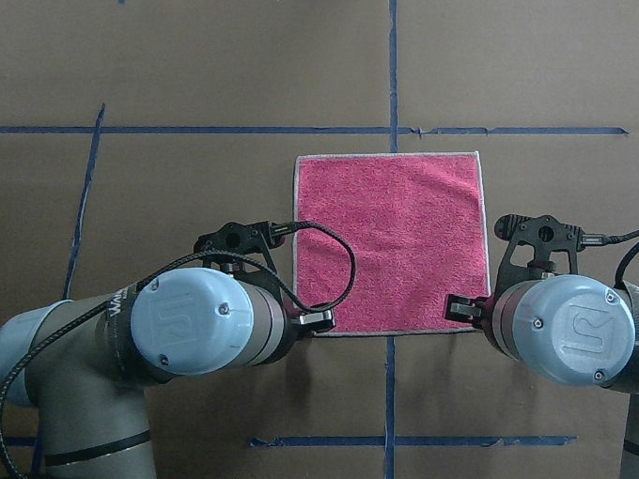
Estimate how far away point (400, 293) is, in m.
0.814
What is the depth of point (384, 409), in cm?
76.6
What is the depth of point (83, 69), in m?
0.931
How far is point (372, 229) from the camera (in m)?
0.843
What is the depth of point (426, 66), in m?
0.936
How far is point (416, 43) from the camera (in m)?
0.946
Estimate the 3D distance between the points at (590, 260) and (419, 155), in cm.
26.0
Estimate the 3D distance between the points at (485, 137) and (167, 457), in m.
0.555
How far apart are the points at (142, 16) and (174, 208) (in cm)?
31.1
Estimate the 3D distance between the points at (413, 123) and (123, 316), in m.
0.508
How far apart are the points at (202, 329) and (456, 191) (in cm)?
46.6
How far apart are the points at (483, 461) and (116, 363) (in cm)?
43.6
